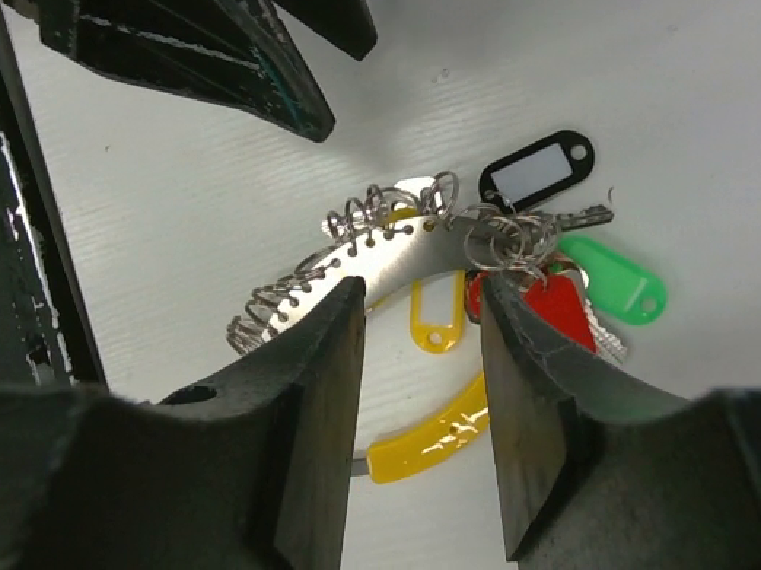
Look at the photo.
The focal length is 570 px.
If the yellow segment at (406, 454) drifted to the right in the image and the green-tagged key at (626, 292) didn't move, would the two get closer horizontally?
yes
If a robot asked for the item further right, in the camera's view, chose wrongly, which did it take, the yellow segment or the green-tagged key at (626, 292)?
the yellow segment
Scanning this photo from bottom to top, which of the yellow segment or the green-tagged key at (626, 292) do you reach last?
the green-tagged key
Suppose the gripper picks items starting from the bottom of the frame and working up. Which of the green-tagged key at (626, 292) or the yellow segment does it pick second?
the green-tagged key
